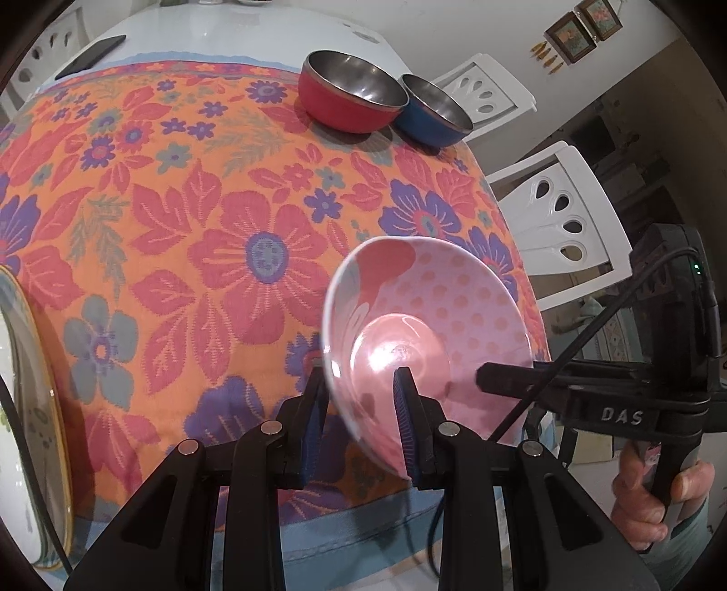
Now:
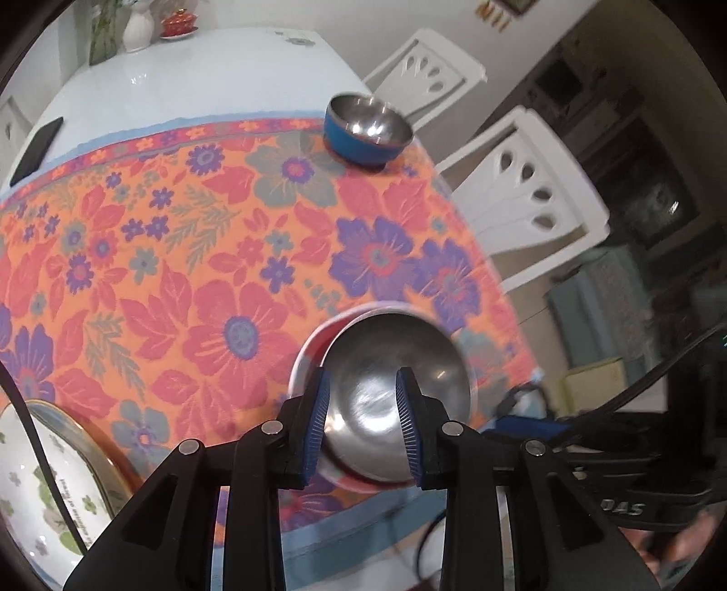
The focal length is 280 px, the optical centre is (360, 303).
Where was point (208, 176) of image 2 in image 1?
[267, 105]
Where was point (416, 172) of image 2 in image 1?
[467, 168]
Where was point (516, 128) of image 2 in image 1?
[556, 160]
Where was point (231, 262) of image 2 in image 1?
[273, 180]
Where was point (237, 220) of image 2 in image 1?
[289, 147]
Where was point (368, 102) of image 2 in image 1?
[434, 90]
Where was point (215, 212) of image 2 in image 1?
[267, 134]
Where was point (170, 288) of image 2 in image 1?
[196, 186]
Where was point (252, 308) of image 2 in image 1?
[287, 229]
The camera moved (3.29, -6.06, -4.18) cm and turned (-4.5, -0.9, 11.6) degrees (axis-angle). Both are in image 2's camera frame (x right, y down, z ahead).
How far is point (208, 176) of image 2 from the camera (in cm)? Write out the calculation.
In image 1: (267, 105)
Lens distortion: too large to triangulate
Estimated depth ≈ 25.7 cm
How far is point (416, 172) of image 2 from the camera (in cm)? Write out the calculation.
In image 1: (467, 168)
Lens distortion: too large to triangulate
Estimated depth ≈ 38.5 cm
